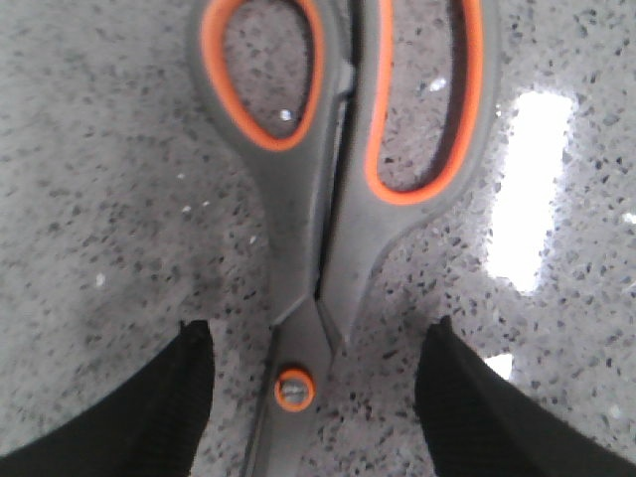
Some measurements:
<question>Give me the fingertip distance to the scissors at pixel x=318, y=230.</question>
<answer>~3.1cm</answer>
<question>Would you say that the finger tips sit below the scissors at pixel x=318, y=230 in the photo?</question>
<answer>yes</answer>
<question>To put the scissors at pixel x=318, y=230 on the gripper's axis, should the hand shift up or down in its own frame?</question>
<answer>up</answer>
